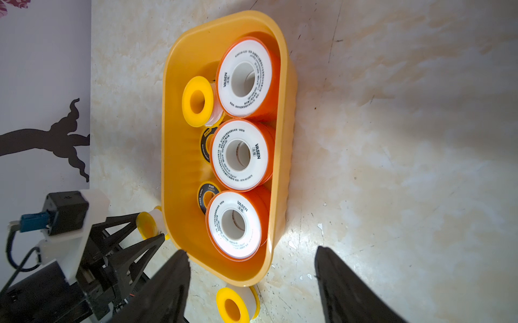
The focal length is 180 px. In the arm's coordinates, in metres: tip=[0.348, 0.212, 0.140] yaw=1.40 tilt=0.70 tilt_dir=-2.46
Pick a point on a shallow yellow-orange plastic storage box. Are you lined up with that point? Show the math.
Shallow yellow-orange plastic storage box: at (198, 49)
Spot straight below the gripper: (315, 202)
Error right in the picture ≈ -0.126 m
Error up in the picture ≈ 0.167 m
Picture right, in the arm's axes = (cos(yaw), sin(yaw)) = (cos(1.40), sin(1.40)) = (0.170, 0.985)
Picture up, in the arm's axes = (-sin(yaw), cos(yaw)) = (-0.985, 0.170)
Move = error right × picture right + error up × picture up = -0.126 × (0.170, 0.985) + 0.167 × (-0.985, 0.170) = (-0.186, -0.096) m
Target = tip + move = (0.348, 0.212) + (-0.186, -0.096) = (0.162, 0.116) m
Length of the move = √((-0.186)² + (-0.096)²) = 0.209 m
Lined up (within 0.02 m)? 0.209 ≥ 0.02, so no
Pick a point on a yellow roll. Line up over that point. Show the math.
Yellow roll: at (236, 299)
Spot straight below the gripper: (315, 202)
Error right in the picture ≈ -0.094 m
Error up in the picture ≈ -0.131 m
Picture right, in the arm's axes = (cos(yaw), sin(yaw)) = (cos(1.40), sin(1.40)) = (0.170, 0.985)
Picture up, in the arm's axes = (-sin(yaw), cos(yaw)) = (-0.985, 0.170)
Move = error right × picture right + error up × picture up = -0.094 × (0.170, 0.985) + (-0.131) × (-0.985, 0.170) = (0.113, -0.115) m
Target = tip + move = (0.348, 0.212) + (0.113, -0.115) = (0.461, 0.097) m
Length of the move = √(0.113² + (-0.115)²) = 0.161 m
Lined up before the move (within 0.02 m)? 0.161 ≥ 0.02, so no
